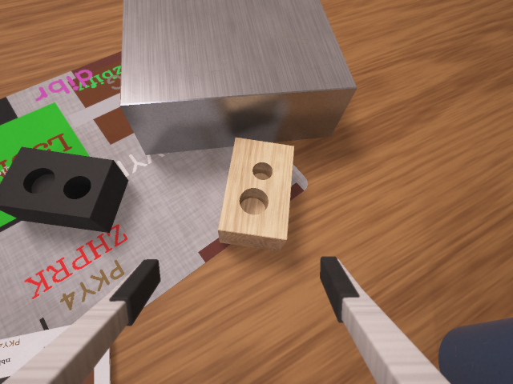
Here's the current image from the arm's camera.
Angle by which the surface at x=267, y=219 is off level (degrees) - 0 degrees
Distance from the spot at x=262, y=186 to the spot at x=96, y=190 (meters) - 0.12 m
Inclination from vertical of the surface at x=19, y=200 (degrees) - 90 degrees
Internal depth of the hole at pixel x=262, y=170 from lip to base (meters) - 0.02 m
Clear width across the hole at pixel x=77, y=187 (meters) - 0.02 m
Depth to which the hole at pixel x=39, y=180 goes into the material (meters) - 0.01 m
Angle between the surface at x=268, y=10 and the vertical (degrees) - 90 degrees
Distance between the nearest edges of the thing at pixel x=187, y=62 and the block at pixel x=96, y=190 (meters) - 0.03 m
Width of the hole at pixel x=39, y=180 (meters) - 0.02 m
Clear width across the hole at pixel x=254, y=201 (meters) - 0.02 m
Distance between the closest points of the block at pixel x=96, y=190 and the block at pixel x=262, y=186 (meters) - 0.09 m
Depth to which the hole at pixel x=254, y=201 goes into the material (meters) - 0.02 m
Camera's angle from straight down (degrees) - 25 degrees
